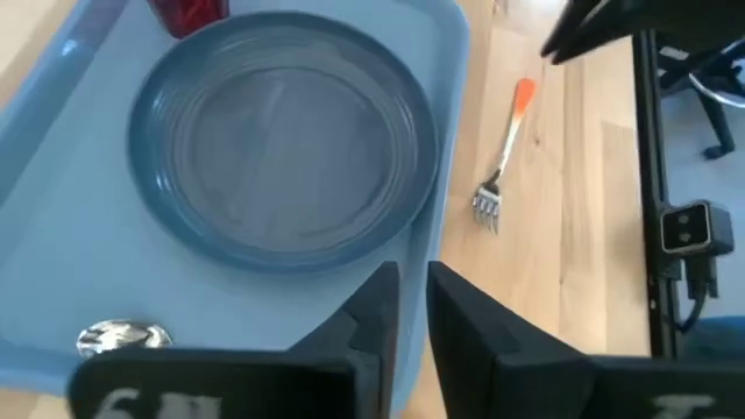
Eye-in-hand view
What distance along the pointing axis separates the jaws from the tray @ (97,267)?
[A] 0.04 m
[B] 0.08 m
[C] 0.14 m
C

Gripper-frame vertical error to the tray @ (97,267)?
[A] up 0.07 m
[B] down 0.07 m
B

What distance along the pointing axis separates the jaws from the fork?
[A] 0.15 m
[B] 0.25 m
B

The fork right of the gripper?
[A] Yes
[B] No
A

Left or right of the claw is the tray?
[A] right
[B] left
B

